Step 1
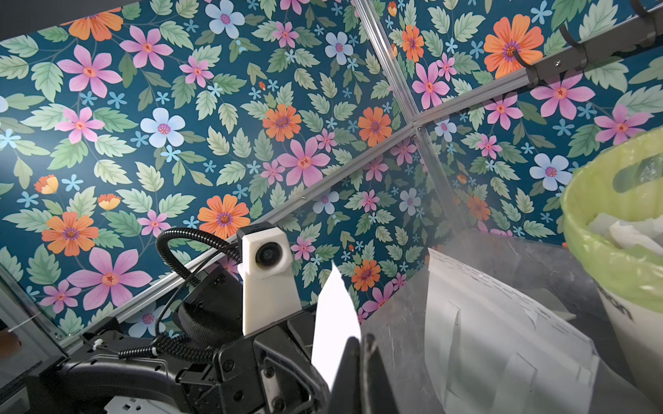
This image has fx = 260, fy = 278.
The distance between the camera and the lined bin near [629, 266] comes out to 0.159 meters.
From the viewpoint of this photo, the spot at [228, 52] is 0.667 meters away.
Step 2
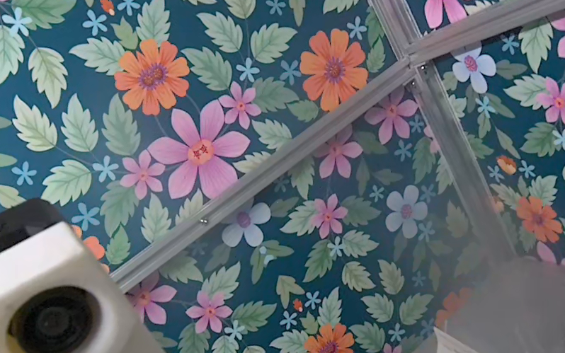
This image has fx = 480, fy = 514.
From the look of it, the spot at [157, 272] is 0.706 meters from the camera.
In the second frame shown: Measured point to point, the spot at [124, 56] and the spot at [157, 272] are 0.289 meters apart.
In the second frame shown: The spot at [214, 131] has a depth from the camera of 0.740 meters.
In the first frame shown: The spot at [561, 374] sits 0.202 meters from the camera.
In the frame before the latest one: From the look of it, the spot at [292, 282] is 0.232 meters from the camera.
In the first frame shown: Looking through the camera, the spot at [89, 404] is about 0.349 meters away.
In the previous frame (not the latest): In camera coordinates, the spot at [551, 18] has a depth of 0.402 meters.
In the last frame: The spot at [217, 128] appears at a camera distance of 0.742 meters.
